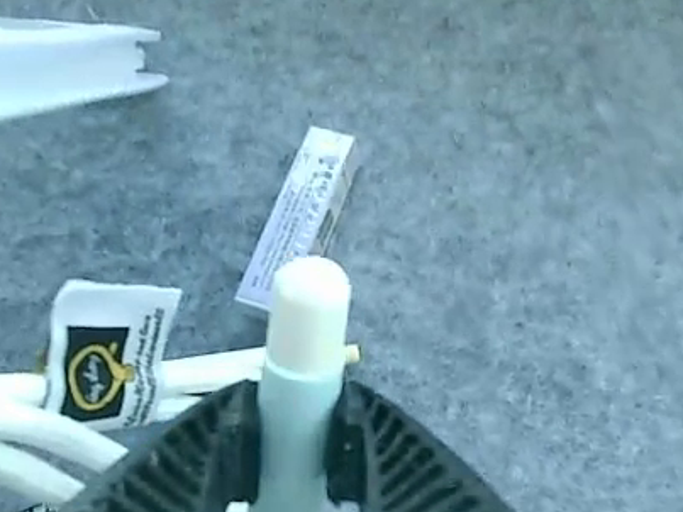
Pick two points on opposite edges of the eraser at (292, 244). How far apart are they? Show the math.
Real size ≈ 6.0 cm
Edge pixels: (263, 312), (342, 134)
Size in pixels = √((342 - 263)² + (312 - 134)²) = 195 px
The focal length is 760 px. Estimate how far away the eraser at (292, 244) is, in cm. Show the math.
Depth = focal length × real size / size in pixels = 760 × 6.0 / 195 = 23.4 cm
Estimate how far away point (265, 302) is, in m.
0.217
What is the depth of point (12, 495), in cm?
22.1
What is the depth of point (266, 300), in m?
0.217
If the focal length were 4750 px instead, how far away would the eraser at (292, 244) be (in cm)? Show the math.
Depth = focal length × real size / size in pixels = 4750 × 6.0 / 195 = 146.2 cm
